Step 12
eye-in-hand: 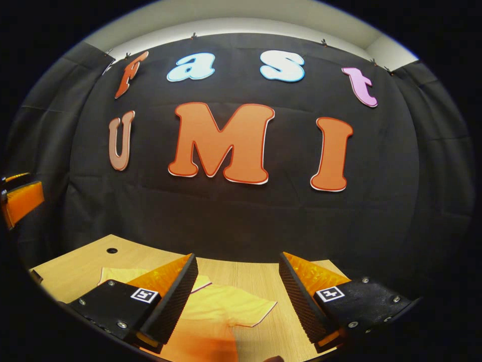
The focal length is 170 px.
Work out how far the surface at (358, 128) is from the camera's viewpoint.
19.5 inches
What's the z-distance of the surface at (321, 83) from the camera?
19.0 inches
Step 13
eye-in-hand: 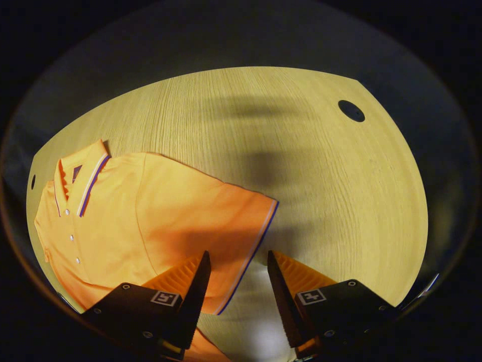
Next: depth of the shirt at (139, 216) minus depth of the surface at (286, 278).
1.9 inches
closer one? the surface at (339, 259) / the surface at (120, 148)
the surface at (339, 259)
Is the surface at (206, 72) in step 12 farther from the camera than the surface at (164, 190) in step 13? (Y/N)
Y
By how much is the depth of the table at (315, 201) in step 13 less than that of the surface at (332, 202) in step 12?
15.2 inches
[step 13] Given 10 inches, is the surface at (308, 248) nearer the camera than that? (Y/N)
Y
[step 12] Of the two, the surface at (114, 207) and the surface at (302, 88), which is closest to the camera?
the surface at (302, 88)
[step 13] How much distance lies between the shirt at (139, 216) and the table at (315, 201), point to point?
6.9 inches
